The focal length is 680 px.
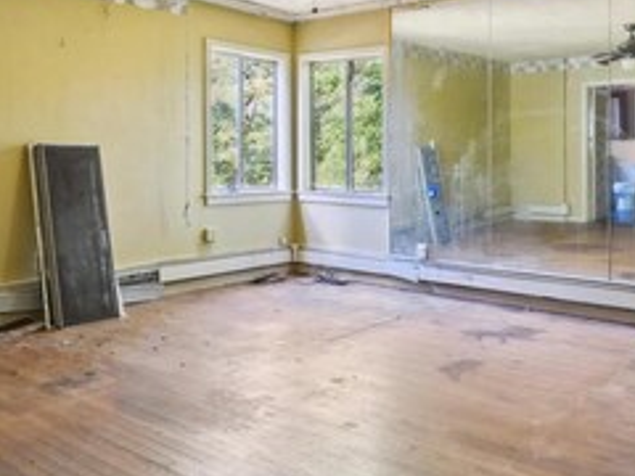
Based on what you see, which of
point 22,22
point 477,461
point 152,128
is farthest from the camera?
point 152,128

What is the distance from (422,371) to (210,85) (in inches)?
156

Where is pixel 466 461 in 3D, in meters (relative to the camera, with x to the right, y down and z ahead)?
(0.66, 0.95, 3.12)

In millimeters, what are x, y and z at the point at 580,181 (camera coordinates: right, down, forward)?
(2520, -583, 6434)

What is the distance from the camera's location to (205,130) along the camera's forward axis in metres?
6.94

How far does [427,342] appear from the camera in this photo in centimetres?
504

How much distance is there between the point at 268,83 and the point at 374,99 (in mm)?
1273

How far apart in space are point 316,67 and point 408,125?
4.55 ft

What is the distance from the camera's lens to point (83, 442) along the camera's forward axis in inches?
133

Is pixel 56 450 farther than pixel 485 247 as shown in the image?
No

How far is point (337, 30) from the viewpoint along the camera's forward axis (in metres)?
7.37

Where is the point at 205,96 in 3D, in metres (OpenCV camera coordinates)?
(-1.15, -1.49, 6.90)

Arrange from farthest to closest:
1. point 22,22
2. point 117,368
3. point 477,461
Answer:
point 22,22 → point 117,368 → point 477,461

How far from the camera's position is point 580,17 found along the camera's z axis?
19.8 ft

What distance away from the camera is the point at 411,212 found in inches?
280

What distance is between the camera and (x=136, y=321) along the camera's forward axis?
5751 mm

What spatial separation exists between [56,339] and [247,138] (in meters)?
3.15

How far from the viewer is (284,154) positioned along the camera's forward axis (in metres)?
7.80

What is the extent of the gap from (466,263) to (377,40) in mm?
2510

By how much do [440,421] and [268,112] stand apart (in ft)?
16.1

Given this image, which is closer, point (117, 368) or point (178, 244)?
point (117, 368)

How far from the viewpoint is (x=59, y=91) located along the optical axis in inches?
227

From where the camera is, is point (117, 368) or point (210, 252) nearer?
point (117, 368)
